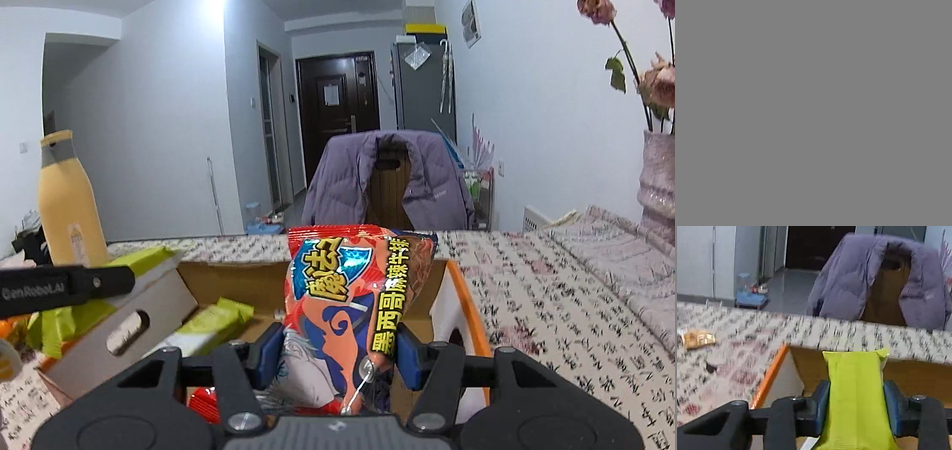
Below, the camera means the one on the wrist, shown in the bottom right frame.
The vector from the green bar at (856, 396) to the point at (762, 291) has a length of 296 centimeters.
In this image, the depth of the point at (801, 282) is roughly 387 centimeters.
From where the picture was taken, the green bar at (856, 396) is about 13 centimeters away.
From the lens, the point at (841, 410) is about 12 centimeters away.
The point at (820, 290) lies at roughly 115 centimeters from the camera.
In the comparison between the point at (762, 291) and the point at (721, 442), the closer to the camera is the point at (721, 442).
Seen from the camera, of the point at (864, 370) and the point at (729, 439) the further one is the point at (864, 370).
